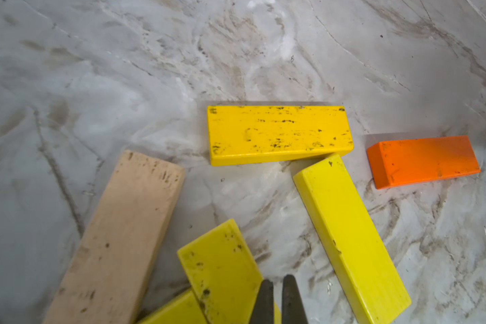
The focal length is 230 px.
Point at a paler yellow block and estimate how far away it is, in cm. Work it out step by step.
Position in the image: (360, 259)
Edge pixels: (328, 257), (378, 233)
Span in the image = sqrt((378 - 328)^2 + (257 - 233)^2) = 55 px
Real span ≈ 3.2 cm
Depth = focal length * real span / span in the image = 230 * 3.2 / 55 = 13.4 cm
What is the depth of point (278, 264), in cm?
12.6
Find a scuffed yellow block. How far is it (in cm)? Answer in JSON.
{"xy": [220, 267], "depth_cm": 10.4}
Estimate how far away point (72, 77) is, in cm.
12.2
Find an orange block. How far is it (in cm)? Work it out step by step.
Position in the image: (413, 160)
Edge pixels: (420, 138), (426, 181)
Span in the image = sqrt((426 - 420)^2 + (181 - 138)^2) = 43 px
Real span ≈ 2.9 cm
Depth = focal length * real span / span in the image = 230 * 2.9 / 43 = 15.5 cm
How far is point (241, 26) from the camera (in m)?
0.163
